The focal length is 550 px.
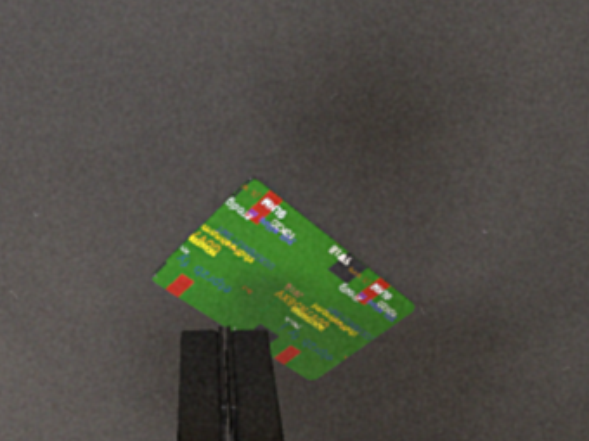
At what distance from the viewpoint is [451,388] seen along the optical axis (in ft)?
0.81

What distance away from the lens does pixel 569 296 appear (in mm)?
225

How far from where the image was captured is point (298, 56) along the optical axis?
0.16 meters

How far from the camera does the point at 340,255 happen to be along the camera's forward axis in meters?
0.20

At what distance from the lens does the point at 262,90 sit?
0.528ft

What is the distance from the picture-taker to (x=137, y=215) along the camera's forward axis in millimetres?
176

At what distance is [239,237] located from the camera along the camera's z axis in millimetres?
186

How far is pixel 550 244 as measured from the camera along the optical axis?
0.686ft
